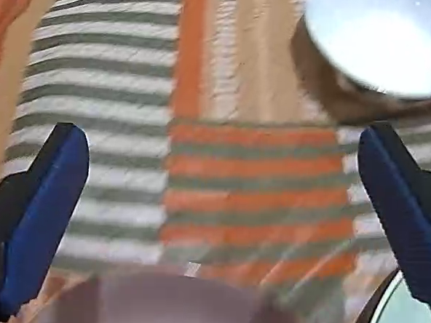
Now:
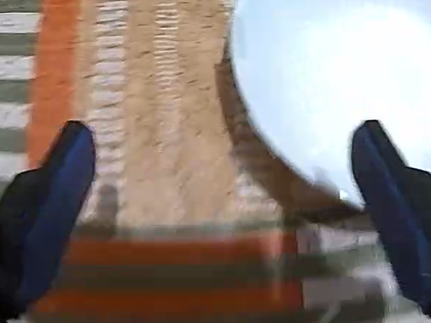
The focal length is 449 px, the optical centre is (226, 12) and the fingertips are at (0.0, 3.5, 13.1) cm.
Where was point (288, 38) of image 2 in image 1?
[336, 25]
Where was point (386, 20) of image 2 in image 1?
[390, 19]
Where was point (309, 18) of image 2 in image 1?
[346, 15]
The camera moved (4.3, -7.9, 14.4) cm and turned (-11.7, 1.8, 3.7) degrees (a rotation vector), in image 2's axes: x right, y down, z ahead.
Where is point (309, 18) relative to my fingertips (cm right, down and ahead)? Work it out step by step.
In image 1: (346, 15)
Lens distortion: small
Without the rotation = (346, 15) rotated by (11.7, -1.8, -3.7) degrees = (330, -85)
Shift in y = -85 - 18 = -103 px
Pixels from centre = -85 - 12 = -97 px
Depth = (focal length * move down - pixels from centre * move ahead) / shift = (449 * (-7.9) - (-97) * 14.4) / (-103) = (-3547.1 - (-1396.8)) / (-103) = -2150.3 / (-103) = 20.9 cm
Right of the camera = (x - centre x) * depth / focal length = (309 - 226) * 20.9 / 449 = 3.9 cm
Down from the camera = (y - centre y) * depth / focal length = (18 - 12) * 20.9 / 449 = 0.3 cm
Offset = (right, down, depth) - fingertips = (3.9, 0.3, 20.9) - (0.0, 3.5, 13.1) = (3.9, -3.2, 7.8) cm
Between the fingers? no
